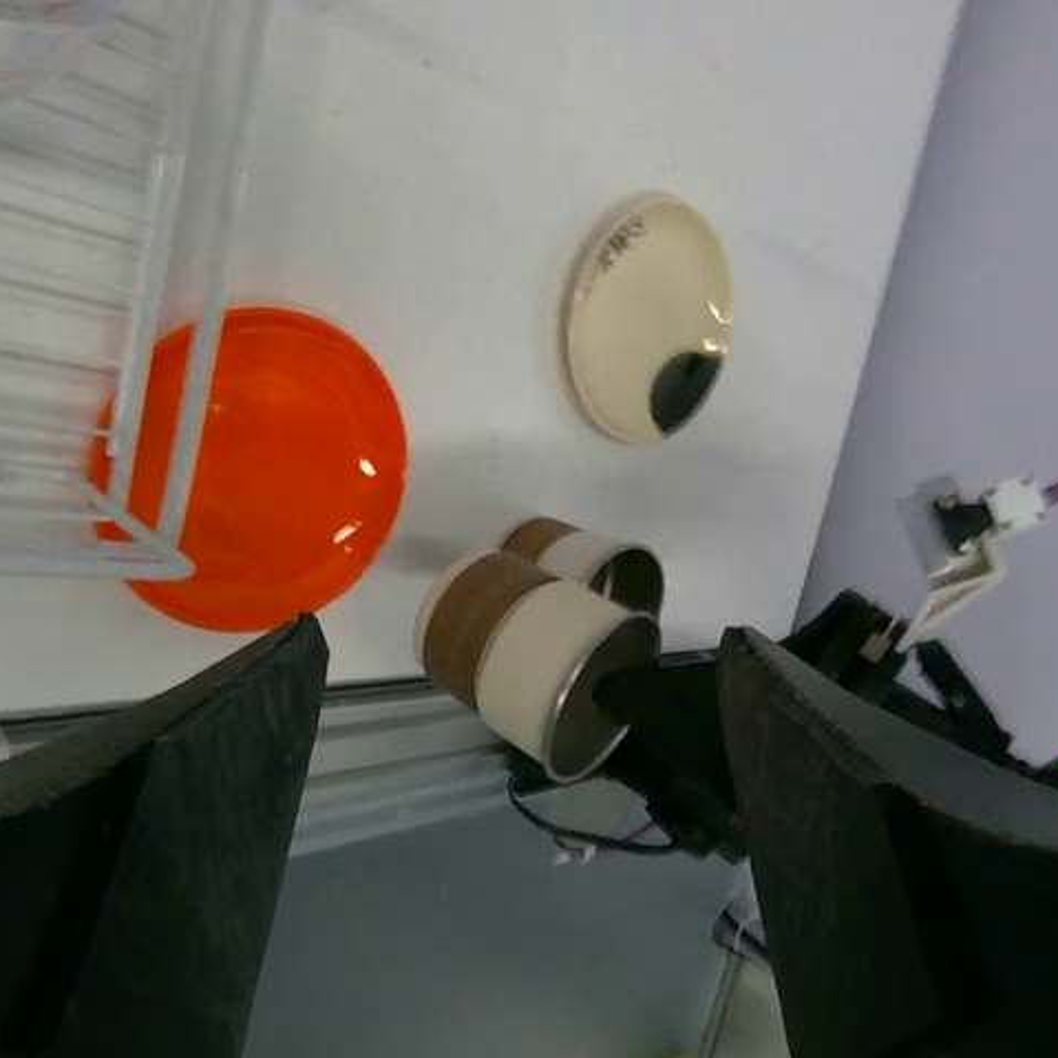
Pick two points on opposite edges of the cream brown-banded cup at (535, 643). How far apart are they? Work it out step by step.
Real size ≈ 7.6 cm
Opposite edges: (494, 733), (564, 582)
Size in the image = sqrt((564 - 494)^2 + (733 - 582)^2) = 166 px
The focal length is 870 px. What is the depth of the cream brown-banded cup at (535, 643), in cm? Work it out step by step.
Depth = focal length * real size / size in the image = 870 * 7.6 / 166 = 39.8 cm
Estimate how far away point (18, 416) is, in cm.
33.7
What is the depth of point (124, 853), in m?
0.084
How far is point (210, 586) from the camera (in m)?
0.399
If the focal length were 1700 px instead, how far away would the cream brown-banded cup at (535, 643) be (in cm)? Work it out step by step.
Depth = focal length * real size / size in the image = 1700 * 7.6 / 166 = 77.8 cm
